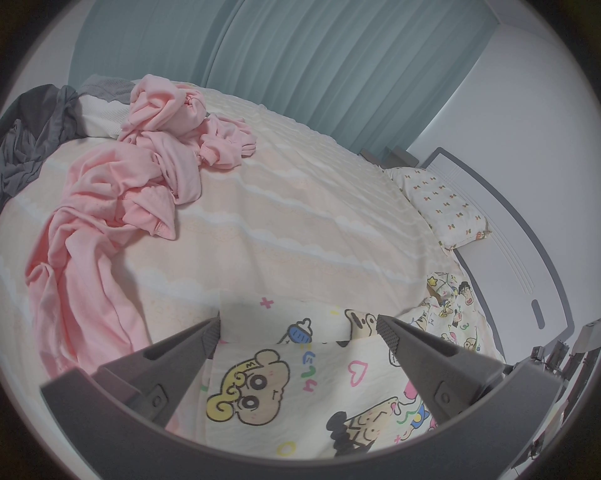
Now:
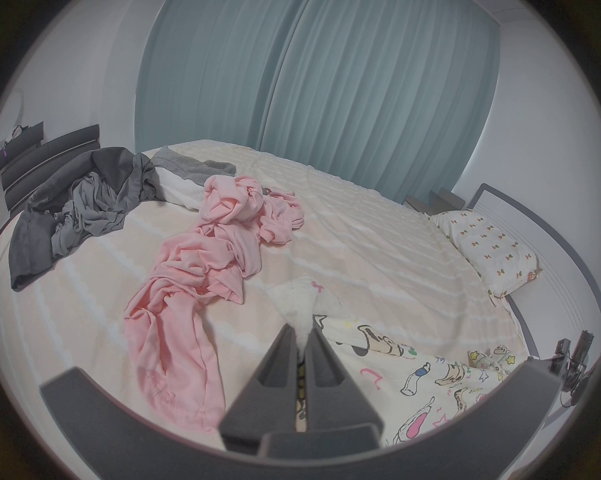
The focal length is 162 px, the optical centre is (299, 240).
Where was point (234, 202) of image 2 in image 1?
[165, 99]
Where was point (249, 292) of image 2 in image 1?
[185, 223]
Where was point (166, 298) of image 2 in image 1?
[67, 240]
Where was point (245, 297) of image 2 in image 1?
[179, 230]
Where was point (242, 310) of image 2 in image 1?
[176, 248]
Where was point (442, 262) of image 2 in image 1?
[398, 210]
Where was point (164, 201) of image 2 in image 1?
[86, 136]
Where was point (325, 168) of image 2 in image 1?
[279, 110]
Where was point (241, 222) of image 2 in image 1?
[176, 137]
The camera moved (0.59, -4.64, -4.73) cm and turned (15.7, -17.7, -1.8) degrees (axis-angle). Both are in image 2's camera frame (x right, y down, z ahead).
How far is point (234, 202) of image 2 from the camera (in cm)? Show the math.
In image 1: (165, 99)
Lens distortion: too large to triangulate
Depth ≈ 19.8 cm
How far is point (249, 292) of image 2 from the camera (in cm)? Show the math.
In image 1: (185, 223)
Lens distortion: too large to triangulate
Depth ≈ 19.9 cm
